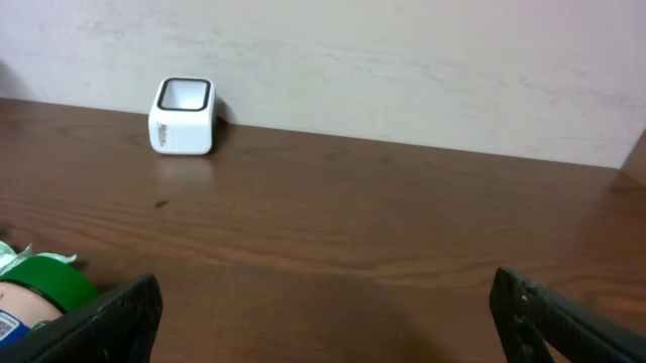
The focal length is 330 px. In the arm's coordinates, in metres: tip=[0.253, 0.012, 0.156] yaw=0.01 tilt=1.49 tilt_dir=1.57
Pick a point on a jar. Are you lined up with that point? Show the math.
Jar: at (45, 288)
Where the gripper would land if lowered straight down: below the picture
Error right in the picture ≈ -0.167 m
Error up in the picture ≈ 0.080 m
Picture right, in the arm's axes = (cos(yaw), sin(yaw)) = (cos(0.01), sin(0.01)) = (1.000, 0.010)
Picture up, in the arm's axes = (-sin(yaw), cos(yaw)) = (-0.010, 1.000)
Move = error right × picture right + error up × picture up = -0.167 × (1.000, 0.010) + 0.080 × (-0.010, 1.000) = (-0.168, 0.078) m
Target = tip + move = (0.253, 0.012) + (-0.168, 0.078) = (0.085, 0.090) m
Length of the move = √((-0.168)² + 0.078²) = 0.185 m
Lined up (within 0.02 m)? 0.185 ≥ 0.02, so no
